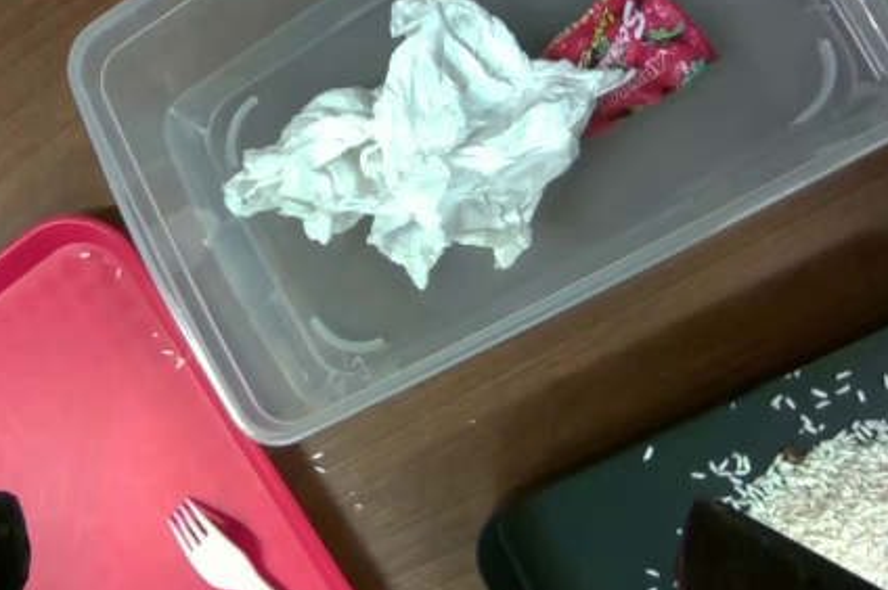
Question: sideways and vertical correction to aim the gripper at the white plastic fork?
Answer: Left: 7.2 cm, then down: 20.9 cm.

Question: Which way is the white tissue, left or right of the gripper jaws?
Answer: Right.

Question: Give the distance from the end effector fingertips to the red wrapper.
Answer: About 28.7 cm.

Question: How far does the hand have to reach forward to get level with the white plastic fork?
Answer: About 19.1 cm.

